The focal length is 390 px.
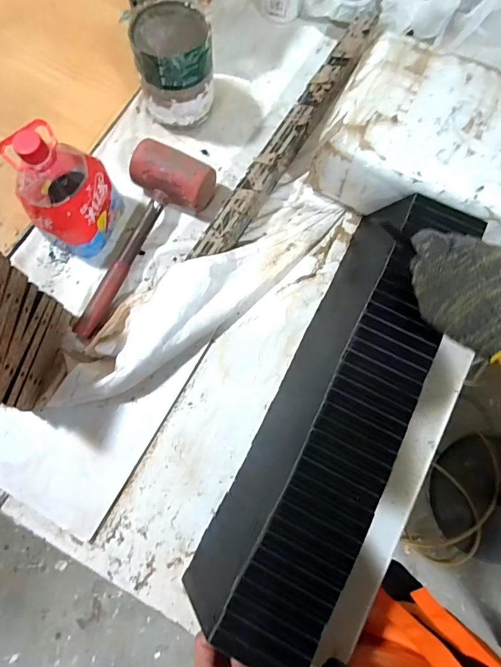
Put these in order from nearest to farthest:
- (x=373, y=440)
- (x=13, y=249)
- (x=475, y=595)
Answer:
(x=373, y=440) → (x=13, y=249) → (x=475, y=595)

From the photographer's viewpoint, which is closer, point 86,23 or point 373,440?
point 373,440

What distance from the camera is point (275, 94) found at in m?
0.598

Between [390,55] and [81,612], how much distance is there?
1.489 meters

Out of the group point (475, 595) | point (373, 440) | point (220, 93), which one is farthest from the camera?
point (475, 595)

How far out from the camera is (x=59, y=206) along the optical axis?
0.437 m

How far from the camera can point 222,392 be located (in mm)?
495

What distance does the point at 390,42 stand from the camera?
0.486 metres

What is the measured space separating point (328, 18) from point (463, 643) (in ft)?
2.906

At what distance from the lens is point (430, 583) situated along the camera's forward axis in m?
1.195

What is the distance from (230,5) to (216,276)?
1.595 feet

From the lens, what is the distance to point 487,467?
1223 millimetres

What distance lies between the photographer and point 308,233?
0.537m

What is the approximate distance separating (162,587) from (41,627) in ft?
3.377

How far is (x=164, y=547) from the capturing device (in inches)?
17.66

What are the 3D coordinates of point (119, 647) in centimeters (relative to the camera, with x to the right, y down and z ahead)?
(-38.0, 91.0, 111.7)

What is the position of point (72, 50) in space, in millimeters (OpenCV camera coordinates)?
(-278, -442, 601)

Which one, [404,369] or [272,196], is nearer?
[404,369]

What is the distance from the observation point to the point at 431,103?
0.460 m

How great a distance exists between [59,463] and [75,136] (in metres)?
0.452

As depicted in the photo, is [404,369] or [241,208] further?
[241,208]

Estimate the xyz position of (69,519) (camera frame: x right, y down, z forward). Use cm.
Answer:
(-21.1, 21.8, 45.1)

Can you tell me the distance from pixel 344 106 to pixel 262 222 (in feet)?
0.559
